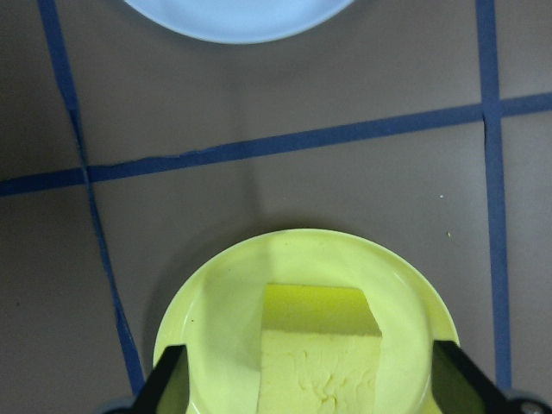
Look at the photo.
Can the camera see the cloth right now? No
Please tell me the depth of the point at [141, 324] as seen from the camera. About 0.274 metres
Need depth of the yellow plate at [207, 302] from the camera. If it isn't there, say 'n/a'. About 0.255 metres
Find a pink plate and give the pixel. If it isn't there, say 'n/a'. n/a
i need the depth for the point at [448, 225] About 0.252 metres
